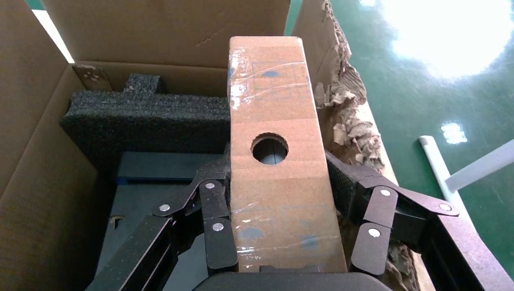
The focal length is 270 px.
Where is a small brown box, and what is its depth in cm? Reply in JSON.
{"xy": [276, 200], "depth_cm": 12.2}
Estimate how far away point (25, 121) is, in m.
0.27
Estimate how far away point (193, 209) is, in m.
0.11
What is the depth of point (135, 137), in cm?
34.7
